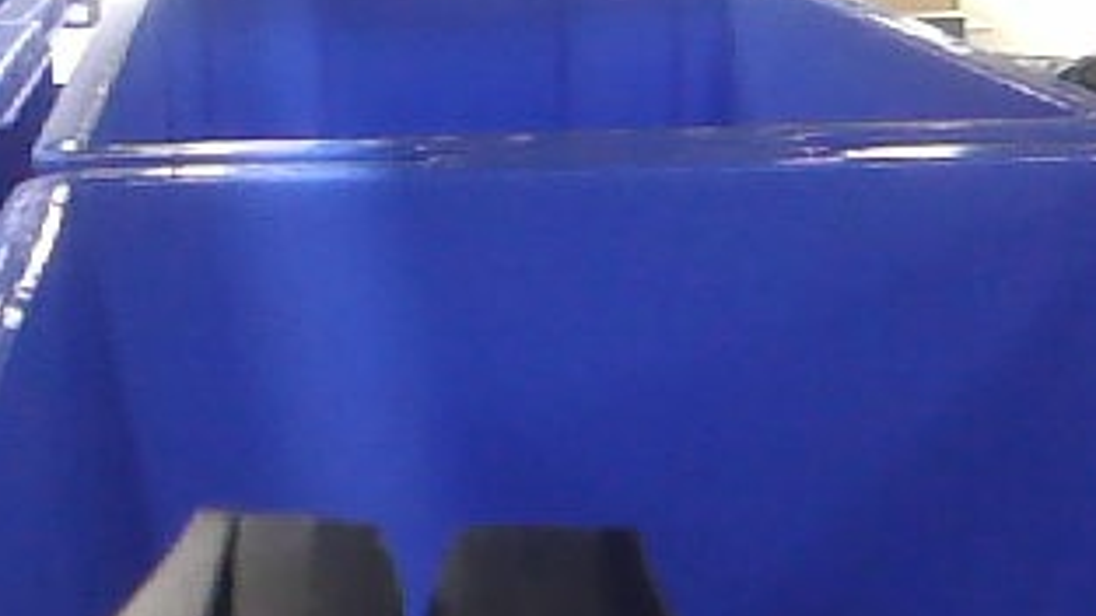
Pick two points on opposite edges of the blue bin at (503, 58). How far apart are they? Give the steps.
Actual span ≈ 35.0 cm
Edges: (80, 67), (966, 49)
Apparent span = √((966 - 80)² + (67 - 49)²) = 886 px
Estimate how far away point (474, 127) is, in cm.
99.4
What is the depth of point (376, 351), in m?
0.517
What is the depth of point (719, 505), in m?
0.530
